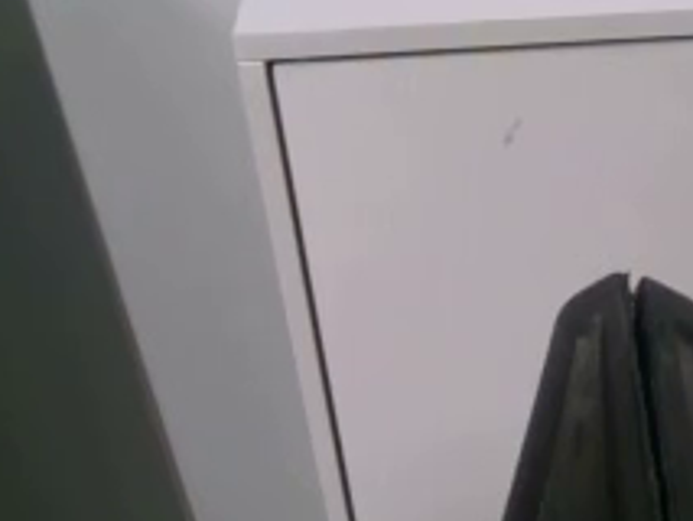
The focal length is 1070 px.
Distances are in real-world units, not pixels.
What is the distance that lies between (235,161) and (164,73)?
65 millimetres

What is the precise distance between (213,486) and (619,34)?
59.0 cm

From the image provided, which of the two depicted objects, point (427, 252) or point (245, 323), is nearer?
point (427, 252)

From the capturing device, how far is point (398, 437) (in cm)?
44.9

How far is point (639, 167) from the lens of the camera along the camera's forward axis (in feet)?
1.224

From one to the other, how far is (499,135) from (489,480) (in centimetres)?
16.9

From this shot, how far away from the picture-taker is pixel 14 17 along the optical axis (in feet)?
2.012

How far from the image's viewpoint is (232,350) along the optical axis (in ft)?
2.513

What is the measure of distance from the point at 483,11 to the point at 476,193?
0.208 ft

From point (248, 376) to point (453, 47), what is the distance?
1.526 ft

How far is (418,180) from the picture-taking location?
377 millimetres

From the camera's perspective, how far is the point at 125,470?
0.714 m

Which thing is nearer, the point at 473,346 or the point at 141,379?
the point at 473,346

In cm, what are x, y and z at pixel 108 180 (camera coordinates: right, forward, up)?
(-14.0, 69.4, 4.6)

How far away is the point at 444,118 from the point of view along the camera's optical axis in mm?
364

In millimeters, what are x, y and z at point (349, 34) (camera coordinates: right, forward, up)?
(2, 350, 70)

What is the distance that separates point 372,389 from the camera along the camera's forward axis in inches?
17.03

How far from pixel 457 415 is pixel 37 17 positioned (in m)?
0.349

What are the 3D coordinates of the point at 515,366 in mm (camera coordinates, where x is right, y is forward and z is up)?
(67, 426, -42)

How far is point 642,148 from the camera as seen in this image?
369 millimetres
